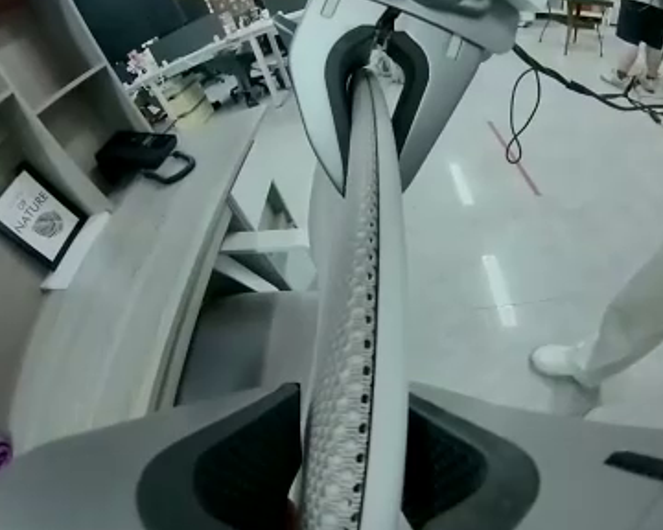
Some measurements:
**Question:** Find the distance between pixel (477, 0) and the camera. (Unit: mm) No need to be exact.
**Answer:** 87 mm

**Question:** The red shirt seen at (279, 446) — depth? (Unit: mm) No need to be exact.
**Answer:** No red shirt in this image

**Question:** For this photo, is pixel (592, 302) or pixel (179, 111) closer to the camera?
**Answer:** Pixel (592, 302)

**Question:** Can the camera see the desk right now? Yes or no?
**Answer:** Yes

